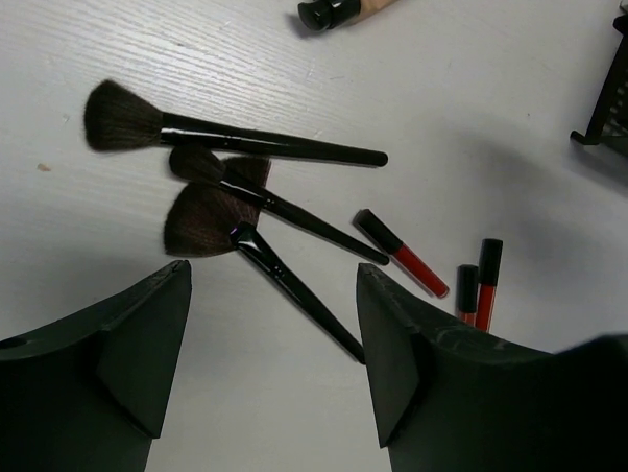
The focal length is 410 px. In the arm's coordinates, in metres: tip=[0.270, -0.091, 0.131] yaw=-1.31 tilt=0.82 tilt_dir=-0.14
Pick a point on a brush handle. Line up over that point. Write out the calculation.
Brush handle: pixel (246, 239)
Where the gripper would land: (209, 228)
Offset right in the picture ~ 0.023 m
Offset up in the picture ~ -0.009 m
Picture right, in the arm's axes = (cos(yaw), sin(yaw)) = (cos(-1.31), sin(-1.31)) = (0.258, -0.966)
Picture up, in the arm's axes = (-sin(yaw), cos(yaw)) = (0.966, 0.258)
Move = offset right * picture right + offset up * picture up = 0.023 * (0.258, -0.966) + (-0.009) * (0.966, 0.258) = (-0.003, -0.025) m
Goal = tip + move = (0.270, -0.091) + (-0.003, -0.025) = (0.267, -0.116) m
Distance to move = sqrt((-0.003)**2 + (-0.025)**2) = 0.025 m
Lined up before the move (within 0.02 m)? 0.025 >= 0.02, so no
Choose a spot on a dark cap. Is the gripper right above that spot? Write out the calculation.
Dark cap: pixel (337, 2)
Where the gripper would land: (209, 228)
Offset right in the picture ~ 0.072 m
Offset up in the picture ~ 0.130 m
Picture right, in the arm's axes = (cos(yaw), sin(yaw)) = (cos(-1.31), sin(-1.31)) = (0.258, -0.966)
Picture up, in the arm's axes = (-sin(yaw), cos(yaw)) = (0.966, 0.258)
Move = offset right * picture right + offset up * picture up = 0.072 * (0.258, -0.966) + 0.130 * (0.966, 0.258) = (0.144, -0.036) m
Goal = tip + move = (0.270, -0.091) + (0.144, -0.036) = (0.414, -0.127) m
Distance to move = sqrt(0.144**2 + (-0.036)**2) = 0.148 m
Lined up (within 0.02 m)? 0.148 >= 0.02, so no
